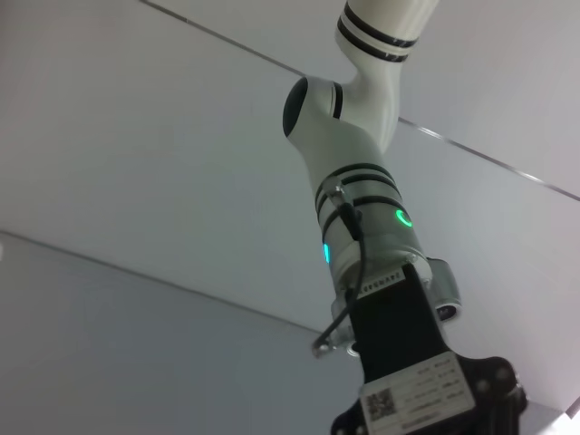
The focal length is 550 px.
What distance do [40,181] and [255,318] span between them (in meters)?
0.359

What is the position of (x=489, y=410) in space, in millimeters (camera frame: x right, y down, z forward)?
(84, 84, 242)

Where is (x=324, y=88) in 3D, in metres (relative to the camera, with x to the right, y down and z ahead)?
(0.022, -0.099, 0.417)

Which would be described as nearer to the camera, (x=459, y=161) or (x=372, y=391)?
(x=372, y=391)

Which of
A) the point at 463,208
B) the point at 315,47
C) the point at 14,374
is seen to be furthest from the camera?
the point at 463,208

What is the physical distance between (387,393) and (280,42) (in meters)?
0.539

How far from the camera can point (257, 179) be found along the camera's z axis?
78.0cm

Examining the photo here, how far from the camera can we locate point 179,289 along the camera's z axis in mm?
809

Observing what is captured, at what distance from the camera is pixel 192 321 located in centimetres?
75.5

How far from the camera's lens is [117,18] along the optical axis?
26.67 inches

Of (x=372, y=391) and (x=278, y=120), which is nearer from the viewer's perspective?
(x=372, y=391)

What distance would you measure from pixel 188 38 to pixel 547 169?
518 millimetres

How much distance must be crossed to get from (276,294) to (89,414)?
366 millimetres

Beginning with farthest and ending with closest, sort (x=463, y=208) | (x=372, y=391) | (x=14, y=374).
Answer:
(x=463, y=208) > (x=14, y=374) > (x=372, y=391)

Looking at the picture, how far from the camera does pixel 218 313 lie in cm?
79.9

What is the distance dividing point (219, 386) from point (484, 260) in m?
0.446

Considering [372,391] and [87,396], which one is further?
[87,396]

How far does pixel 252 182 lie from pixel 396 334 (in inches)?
20.62

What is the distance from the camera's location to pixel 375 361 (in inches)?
11.00

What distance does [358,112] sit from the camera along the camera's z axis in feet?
1.329

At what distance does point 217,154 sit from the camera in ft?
2.495

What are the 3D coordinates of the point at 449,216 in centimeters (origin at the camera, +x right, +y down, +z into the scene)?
(22.6, -0.3, 80.8)

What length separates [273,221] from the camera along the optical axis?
31.87 inches
